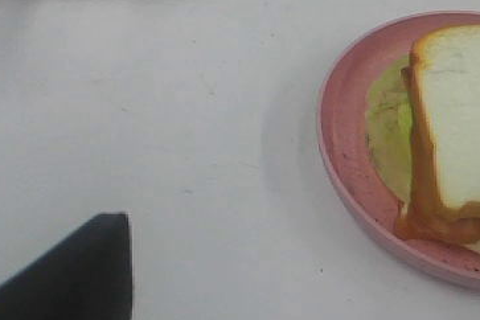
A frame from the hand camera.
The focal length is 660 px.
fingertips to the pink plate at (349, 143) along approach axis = 11 in.
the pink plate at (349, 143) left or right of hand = Right.
